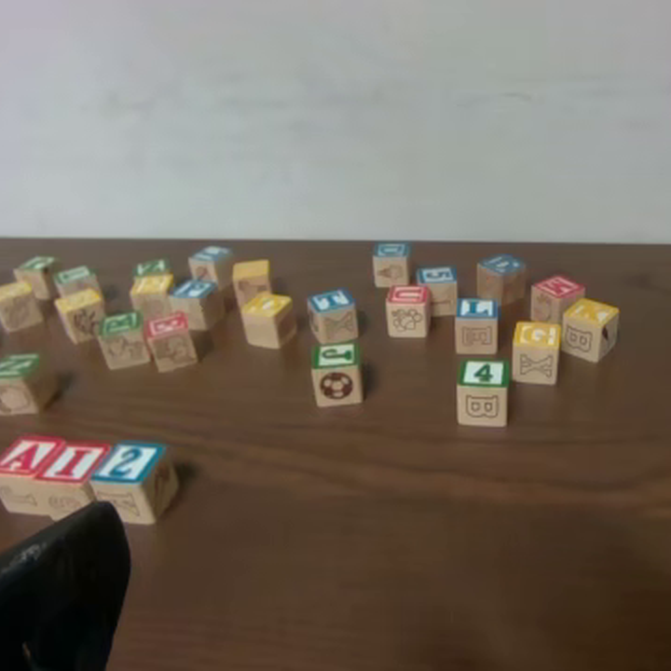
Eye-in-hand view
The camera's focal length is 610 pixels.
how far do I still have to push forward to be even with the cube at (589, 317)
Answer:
Approximately 12.4in
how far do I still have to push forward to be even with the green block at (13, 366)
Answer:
Approximately 11.1in
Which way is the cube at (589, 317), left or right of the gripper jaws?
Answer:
Right
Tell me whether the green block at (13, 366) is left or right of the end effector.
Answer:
Left
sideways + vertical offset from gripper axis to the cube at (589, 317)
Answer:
Right 4.5in; down 3.7in
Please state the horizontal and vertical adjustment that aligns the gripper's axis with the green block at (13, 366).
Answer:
Left 10.8in; down 4.6in
